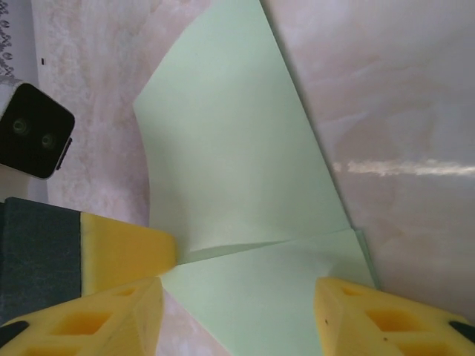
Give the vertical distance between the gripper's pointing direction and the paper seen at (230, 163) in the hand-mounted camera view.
Up by 0.023 metres
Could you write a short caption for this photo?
A folded sheet lies on a glossy marbled surface in front of a gripper's open fingers.
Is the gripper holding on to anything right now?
Nothing appears to be held.
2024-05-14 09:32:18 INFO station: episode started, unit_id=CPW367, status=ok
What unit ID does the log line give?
CPW367
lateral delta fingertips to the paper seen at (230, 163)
Left by 0.004 metres
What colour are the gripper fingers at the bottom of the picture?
The gripper fingers are yellow.
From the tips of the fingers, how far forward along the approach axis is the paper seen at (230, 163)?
Roughly 0.050 metres
